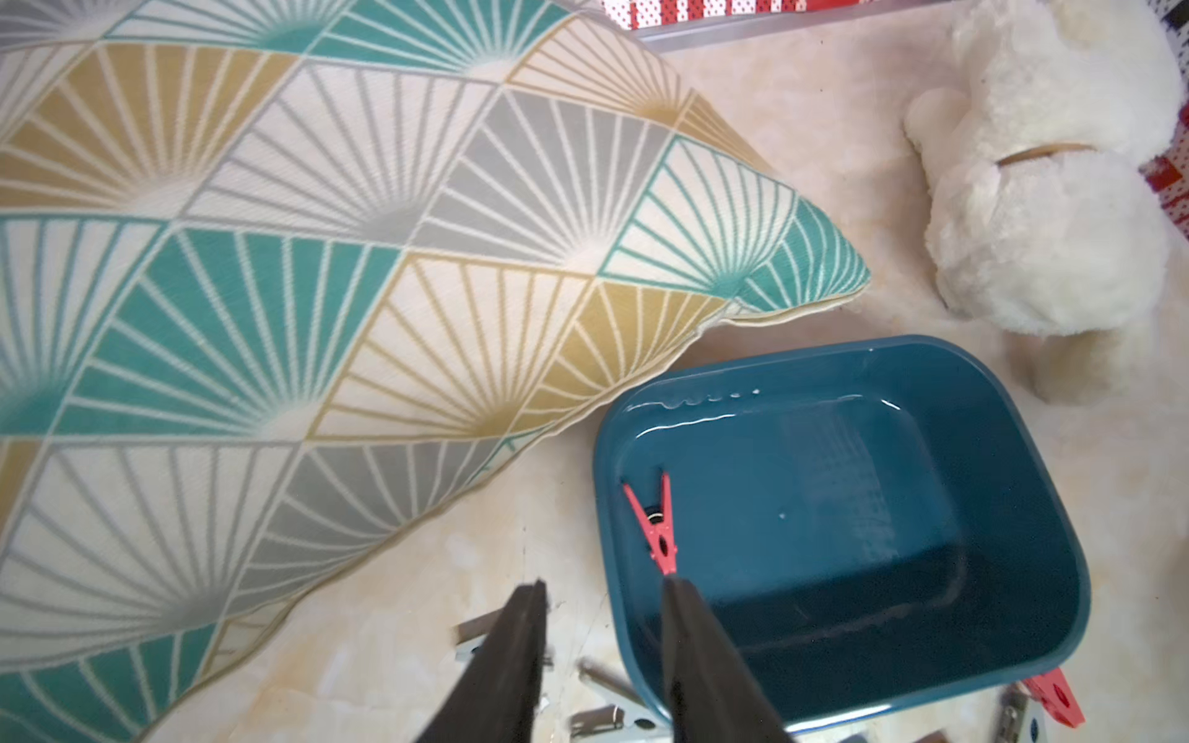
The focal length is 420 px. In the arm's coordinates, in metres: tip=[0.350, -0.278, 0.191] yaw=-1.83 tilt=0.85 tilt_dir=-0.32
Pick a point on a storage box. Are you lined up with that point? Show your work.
Storage box: pixel (836, 370)
Spot straight below the gripper: (579, 567)
Offset right in the image ≈ 0.161 m
Offset up in the image ≈ 0.109 m
Image right, in the arm's axes = (cos(yaw), sin(yaw)) = (cos(-1.83), sin(-1.83)) = (-0.256, -0.967)
Image up, in the arm's axes = (-sin(yaw), cos(yaw)) = (0.967, -0.256)
Move = offset right × image right + offset up × image up = 0.161 × (-0.256, -0.967) + 0.109 × (0.967, -0.256) = (0.064, -0.184) m
Goal = tip + move = (0.350, -0.278) + (0.064, -0.184) = (0.414, -0.462) m
Distance to move = √(0.064² + (-0.184)²) = 0.195 m
Lined up (within 0.02 m)? 0.195 ≥ 0.02, so no
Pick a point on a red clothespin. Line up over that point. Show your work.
Red clothespin: pixel (660, 534)
Spot straight below the gripper: (579, 567)
Offset right in the image ≈ 0.049 m
Offset up in the image ≈ 0.018 m
Image right, in the arm's axes = (cos(yaw), sin(yaw)) = (cos(-1.83), sin(-1.83)) = (-0.256, -0.967)
Image up, in the arm's axes = (-sin(yaw), cos(yaw)) = (0.967, -0.256)
Move = offset right × image right + offset up × image up = 0.049 × (-0.256, -0.967) + 0.018 × (0.967, -0.256) = (0.005, -0.052) m
Goal = tip + move = (0.350, -0.278) + (0.005, -0.052) = (0.355, -0.330) m
Distance to move = √(0.005² + (-0.052)²) = 0.052 m
Lined up before moving (within 0.02 m)? 0.052 ≥ 0.02, so no
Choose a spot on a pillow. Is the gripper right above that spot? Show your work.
Pillow: pixel (322, 257)
Spot straight below the gripper: (579, 567)
Offset right in the image ≈ -0.098 m
Offset up in the image ≈ 0.100 m
Image right, in the arm's axes = (cos(yaw), sin(yaw)) = (cos(-1.83), sin(-1.83)) = (-0.256, -0.967)
Image up, in the arm's axes = (-sin(yaw), cos(yaw)) = (0.967, -0.256)
Move = offset right × image right + offset up × image up = -0.098 × (-0.256, -0.967) + 0.100 × (0.967, -0.256) = (0.122, 0.069) m
Goal = tip + move = (0.350, -0.278) + (0.122, 0.069) = (0.472, -0.209) m
Distance to move = √(0.122² + 0.069²) = 0.140 m
Lined up (within 0.02 m)? 0.140 ≥ 0.02, so no
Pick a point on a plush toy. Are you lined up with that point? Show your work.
Plush toy: pixel (1042, 257)
Spot straight below the gripper: (579, 567)
Offset right in the image ≈ 0.265 m
Offset up in the image ≈ 0.158 m
Image right, in the arm's axes = (cos(yaw), sin(yaw)) = (cos(-1.83), sin(-1.83)) = (-0.256, -0.967)
Image up, in the arm's axes = (-sin(yaw), cos(yaw)) = (0.967, -0.256)
Move = offset right × image right + offset up × image up = 0.265 × (-0.256, -0.967) + 0.158 × (0.967, -0.256) = (0.085, -0.297) m
Goal = tip + move = (0.350, -0.278) + (0.085, -0.297) = (0.435, -0.575) m
Distance to move = √(0.085² + (-0.297)²) = 0.309 m
Lined up (within 0.02 m)? 0.309 ≥ 0.02, so no
